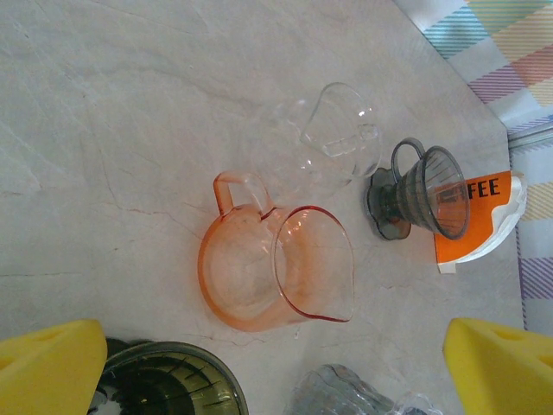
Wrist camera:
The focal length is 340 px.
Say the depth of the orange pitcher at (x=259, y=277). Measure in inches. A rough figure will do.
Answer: Approx. 12 in
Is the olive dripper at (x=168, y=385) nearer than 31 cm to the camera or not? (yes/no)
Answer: Yes
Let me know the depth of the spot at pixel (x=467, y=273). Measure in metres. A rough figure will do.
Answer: Approx. 0.55 m
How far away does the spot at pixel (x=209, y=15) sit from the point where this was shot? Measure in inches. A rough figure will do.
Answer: Approx. 13 in
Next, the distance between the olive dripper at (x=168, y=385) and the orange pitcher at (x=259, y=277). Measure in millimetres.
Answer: Approx. 131 mm
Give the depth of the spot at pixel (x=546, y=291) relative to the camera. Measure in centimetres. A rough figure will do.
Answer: Approx. 71 cm
